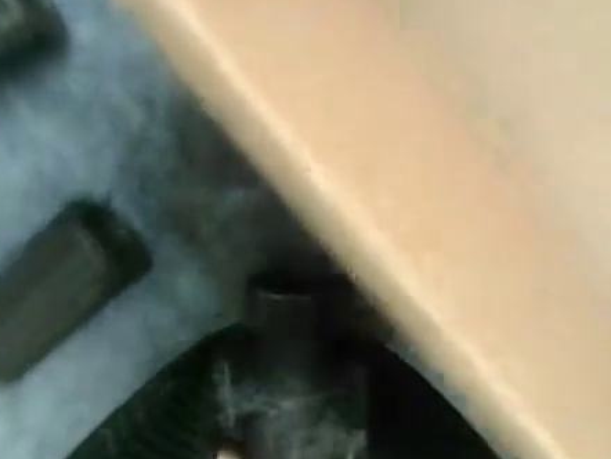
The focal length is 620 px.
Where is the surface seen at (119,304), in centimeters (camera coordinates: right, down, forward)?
(-3.6, 1.5, 12.3)

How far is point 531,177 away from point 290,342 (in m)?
0.052

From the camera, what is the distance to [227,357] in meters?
0.111

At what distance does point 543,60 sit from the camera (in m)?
0.105

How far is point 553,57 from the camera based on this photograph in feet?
0.344

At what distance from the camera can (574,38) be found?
0.104 metres

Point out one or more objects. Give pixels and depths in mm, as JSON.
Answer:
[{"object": "cardboard box", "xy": [449, 159], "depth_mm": 90}, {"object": "black sleeve", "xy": [290, 403], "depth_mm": 105}]

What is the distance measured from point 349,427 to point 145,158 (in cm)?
6.0

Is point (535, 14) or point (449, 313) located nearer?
point (449, 313)

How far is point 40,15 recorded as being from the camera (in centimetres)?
9.5

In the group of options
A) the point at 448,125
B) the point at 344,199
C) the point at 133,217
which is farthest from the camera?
the point at 133,217

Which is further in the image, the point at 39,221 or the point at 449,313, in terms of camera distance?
the point at 39,221

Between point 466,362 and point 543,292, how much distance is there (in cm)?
3.1

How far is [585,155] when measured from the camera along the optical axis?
0.109 m

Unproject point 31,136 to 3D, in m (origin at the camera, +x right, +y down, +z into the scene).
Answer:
(-0.050, -0.017, 0.115)

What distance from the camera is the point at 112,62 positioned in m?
0.111

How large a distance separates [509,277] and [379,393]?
0.033 meters

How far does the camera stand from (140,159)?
11.5cm
